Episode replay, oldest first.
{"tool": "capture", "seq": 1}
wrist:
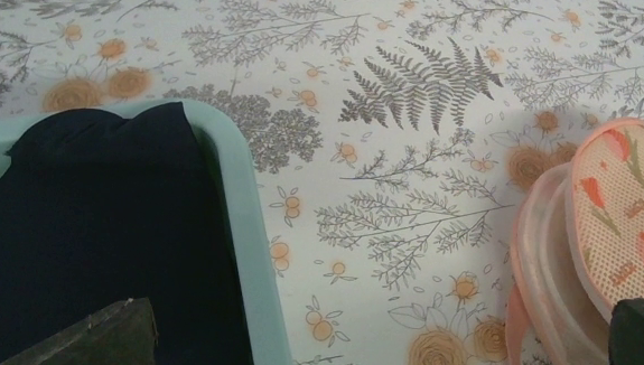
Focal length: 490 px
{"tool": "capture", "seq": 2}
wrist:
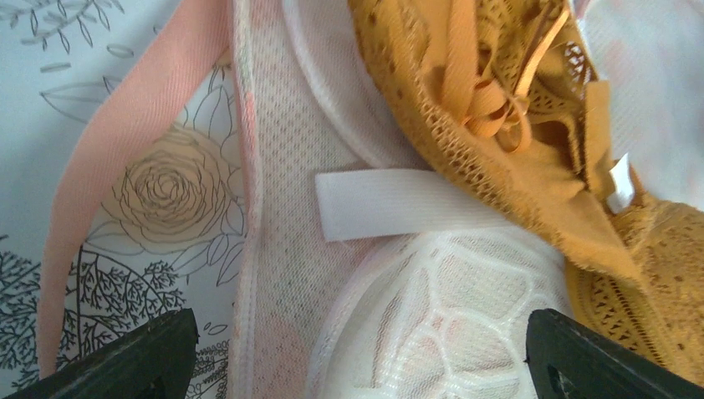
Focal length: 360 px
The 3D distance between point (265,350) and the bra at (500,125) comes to 11.4 cm.
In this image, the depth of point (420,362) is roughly 14.3 cm.
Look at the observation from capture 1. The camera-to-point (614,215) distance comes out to 30.7 cm.
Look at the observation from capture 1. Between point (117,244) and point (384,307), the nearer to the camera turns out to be point (117,244).
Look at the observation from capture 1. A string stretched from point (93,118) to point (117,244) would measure 5.2 cm.
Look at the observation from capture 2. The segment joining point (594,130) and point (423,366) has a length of 11.8 cm.
